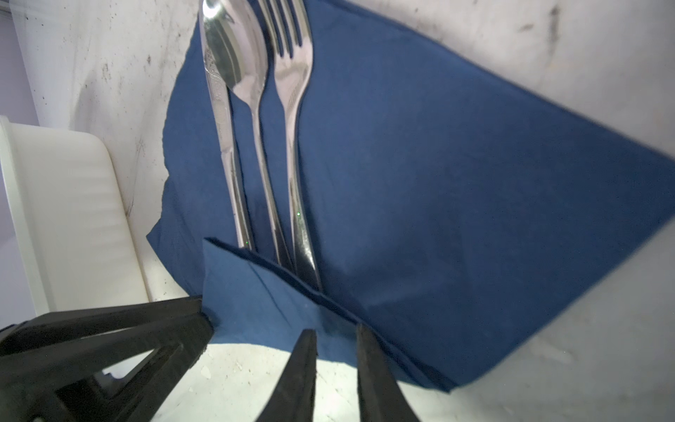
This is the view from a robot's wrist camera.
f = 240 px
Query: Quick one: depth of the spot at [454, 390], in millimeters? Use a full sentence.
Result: The range from the camera to the spot at [454, 390] is 87 mm.
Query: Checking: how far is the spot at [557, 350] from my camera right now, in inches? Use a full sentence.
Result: The spot at [557, 350] has a depth from the camera of 2.7 in.
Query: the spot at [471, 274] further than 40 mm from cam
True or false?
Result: True
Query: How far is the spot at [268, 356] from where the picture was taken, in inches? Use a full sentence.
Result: In camera coordinates, the spot at [268, 356] has a depth of 5.8 in.
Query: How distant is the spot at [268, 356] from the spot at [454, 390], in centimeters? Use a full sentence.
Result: Between the spot at [454, 390] and the spot at [268, 356], the distance is 10.7 cm.
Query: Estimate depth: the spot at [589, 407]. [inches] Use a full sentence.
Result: The distance between the lens and the spot at [589, 407] is 2.6 in.
